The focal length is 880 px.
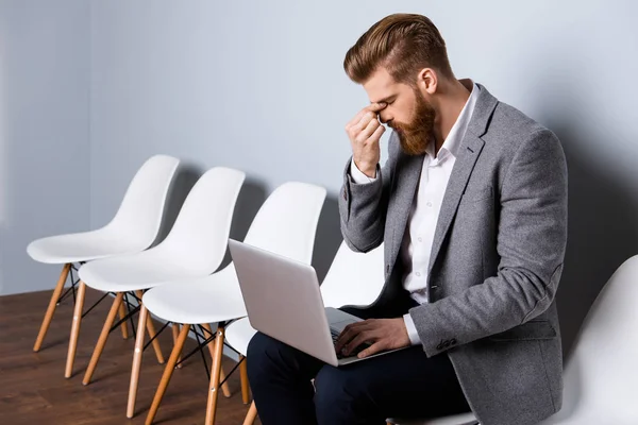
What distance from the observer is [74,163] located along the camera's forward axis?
4559 millimetres

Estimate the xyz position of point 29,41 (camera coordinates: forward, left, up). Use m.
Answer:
(4.33, 1.43, 0.84)

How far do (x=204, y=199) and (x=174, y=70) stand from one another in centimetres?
85

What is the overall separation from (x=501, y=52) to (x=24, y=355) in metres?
2.25

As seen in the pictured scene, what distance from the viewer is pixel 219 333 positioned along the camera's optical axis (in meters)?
2.59

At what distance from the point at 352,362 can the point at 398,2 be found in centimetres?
126

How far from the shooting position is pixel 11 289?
442 centimetres

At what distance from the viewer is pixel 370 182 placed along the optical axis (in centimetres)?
197

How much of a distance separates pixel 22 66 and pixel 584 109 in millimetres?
3111

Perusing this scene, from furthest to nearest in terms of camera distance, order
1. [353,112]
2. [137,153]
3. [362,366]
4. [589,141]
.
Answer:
[137,153] > [353,112] > [589,141] > [362,366]

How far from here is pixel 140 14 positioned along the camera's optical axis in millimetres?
4043

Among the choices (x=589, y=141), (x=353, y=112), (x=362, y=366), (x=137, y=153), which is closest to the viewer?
(x=362, y=366)

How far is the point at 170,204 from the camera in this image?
402 cm

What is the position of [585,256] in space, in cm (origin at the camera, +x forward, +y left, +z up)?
(210, -64, -11)

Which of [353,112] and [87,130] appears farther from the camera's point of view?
[87,130]

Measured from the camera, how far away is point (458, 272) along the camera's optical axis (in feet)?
5.90

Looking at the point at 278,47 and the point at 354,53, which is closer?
the point at 354,53

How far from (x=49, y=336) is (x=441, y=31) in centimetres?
220

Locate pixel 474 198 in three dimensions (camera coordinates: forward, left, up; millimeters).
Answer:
(1765, -314, 29)

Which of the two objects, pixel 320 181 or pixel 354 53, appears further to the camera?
pixel 320 181

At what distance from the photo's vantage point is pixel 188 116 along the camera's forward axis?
3.75 meters

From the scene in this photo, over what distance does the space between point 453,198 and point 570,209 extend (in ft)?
1.58

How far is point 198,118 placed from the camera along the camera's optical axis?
3.68 metres
